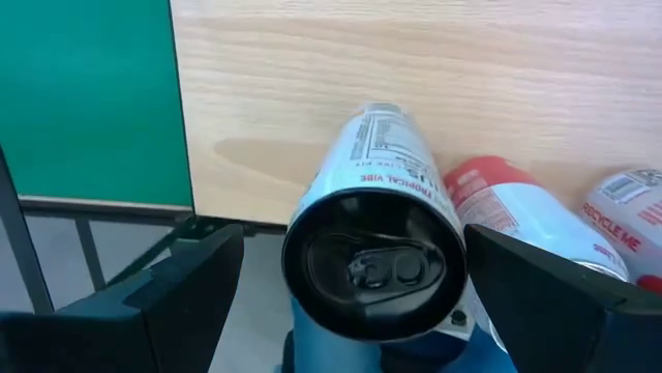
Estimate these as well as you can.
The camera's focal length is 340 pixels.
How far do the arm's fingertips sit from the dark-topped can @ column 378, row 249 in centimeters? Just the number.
1.1
